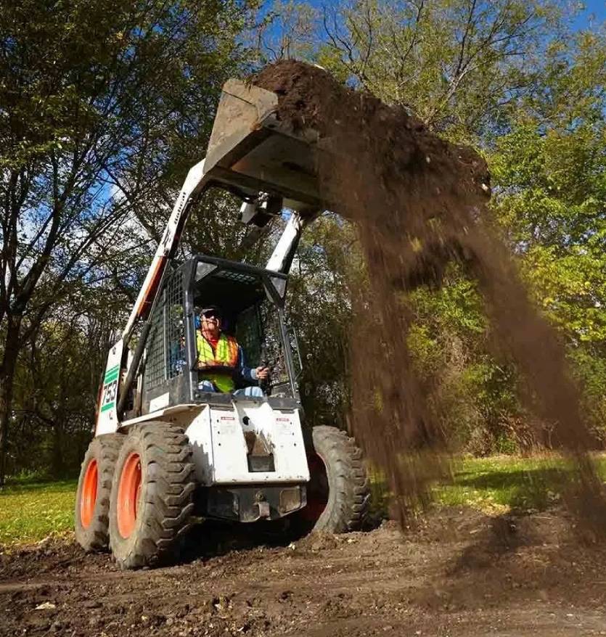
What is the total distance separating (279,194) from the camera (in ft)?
20.8

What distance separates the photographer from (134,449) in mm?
5773

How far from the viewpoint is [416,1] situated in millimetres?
23484

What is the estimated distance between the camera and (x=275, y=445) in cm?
593

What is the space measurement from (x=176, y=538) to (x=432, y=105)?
20430 millimetres

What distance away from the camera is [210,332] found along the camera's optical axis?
20.9 feet

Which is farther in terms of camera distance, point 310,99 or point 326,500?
point 326,500

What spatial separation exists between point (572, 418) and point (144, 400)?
392 cm

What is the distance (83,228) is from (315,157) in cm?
1189

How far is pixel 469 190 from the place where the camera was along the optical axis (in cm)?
566

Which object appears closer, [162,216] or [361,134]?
[361,134]

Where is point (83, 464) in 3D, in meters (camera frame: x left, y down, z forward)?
(2.43, 1.61, 7.41)

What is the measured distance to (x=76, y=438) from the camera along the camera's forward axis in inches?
1054

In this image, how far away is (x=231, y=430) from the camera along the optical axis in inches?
226

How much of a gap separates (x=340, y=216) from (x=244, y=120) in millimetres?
1108

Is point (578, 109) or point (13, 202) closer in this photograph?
point (13, 202)

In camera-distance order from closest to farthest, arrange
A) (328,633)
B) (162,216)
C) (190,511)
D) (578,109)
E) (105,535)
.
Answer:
(328,633) → (190,511) → (105,535) → (162,216) → (578,109)

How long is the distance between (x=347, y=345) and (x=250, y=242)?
11.1 ft

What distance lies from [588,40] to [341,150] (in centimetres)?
2191

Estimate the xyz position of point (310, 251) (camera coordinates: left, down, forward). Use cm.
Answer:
(-24, -226, 2264)

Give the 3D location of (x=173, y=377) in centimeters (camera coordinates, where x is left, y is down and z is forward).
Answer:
(118, 54, 608)

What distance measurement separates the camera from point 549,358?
5352 mm

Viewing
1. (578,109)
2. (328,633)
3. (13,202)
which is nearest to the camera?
(328,633)
